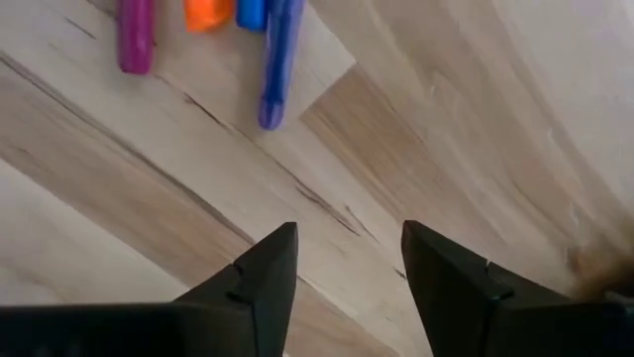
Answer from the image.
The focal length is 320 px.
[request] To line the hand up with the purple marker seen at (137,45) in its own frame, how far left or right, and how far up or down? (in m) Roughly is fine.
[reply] Move 0.08 meters to the left and 0.06 meters up.
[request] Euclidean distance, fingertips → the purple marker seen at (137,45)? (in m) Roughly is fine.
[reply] 0.10 meters from the fingertips.
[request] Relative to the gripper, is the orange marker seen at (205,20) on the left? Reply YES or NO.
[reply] YES
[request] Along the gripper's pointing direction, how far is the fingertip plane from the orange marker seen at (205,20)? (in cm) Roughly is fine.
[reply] Looks like 3 centimeters.
